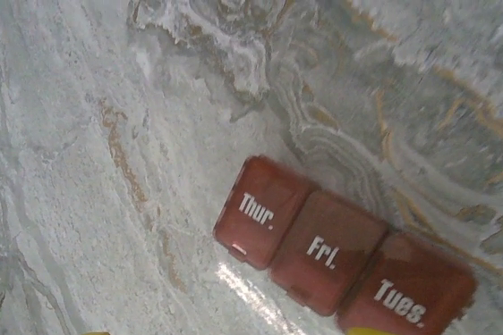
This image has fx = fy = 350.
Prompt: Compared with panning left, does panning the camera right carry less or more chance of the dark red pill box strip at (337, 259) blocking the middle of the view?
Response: more

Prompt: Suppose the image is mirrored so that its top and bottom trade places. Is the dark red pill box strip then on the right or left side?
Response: right

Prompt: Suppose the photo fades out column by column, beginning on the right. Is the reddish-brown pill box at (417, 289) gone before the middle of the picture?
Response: yes

